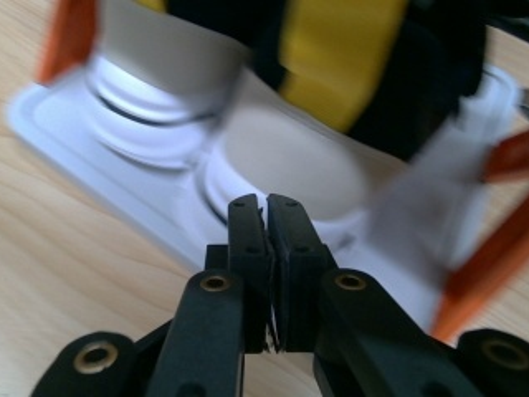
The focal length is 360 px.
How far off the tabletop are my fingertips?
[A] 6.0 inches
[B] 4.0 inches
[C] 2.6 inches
[C]
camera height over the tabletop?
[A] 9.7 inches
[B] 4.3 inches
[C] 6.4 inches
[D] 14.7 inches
[C]
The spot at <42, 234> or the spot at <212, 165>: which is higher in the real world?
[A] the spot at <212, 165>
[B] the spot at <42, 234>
[A]
